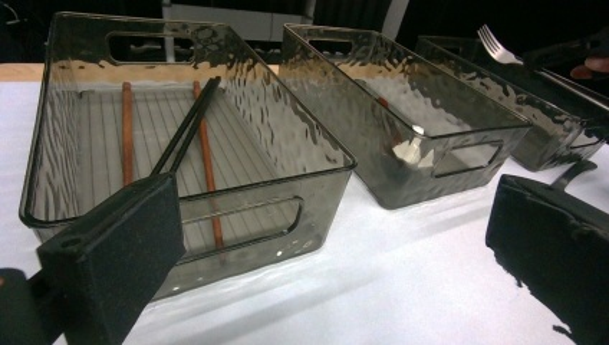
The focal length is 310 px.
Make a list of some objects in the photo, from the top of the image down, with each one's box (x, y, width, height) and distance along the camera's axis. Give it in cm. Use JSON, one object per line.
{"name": "clear gray plastic bin", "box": [20, 13, 335, 285], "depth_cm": 27.1}
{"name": "clear gray plastic bin", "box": [279, 24, 251, 184], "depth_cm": 22.8}
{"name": "clear gray plastic bin", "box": [415, 36, 193, 135], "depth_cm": 34.2}
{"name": "brown wooden chopstick", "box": [192, 80, 32, 169], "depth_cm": 24.8}
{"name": "brown wooden chopstick", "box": [122, 82, 12, 103], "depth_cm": 32.7}

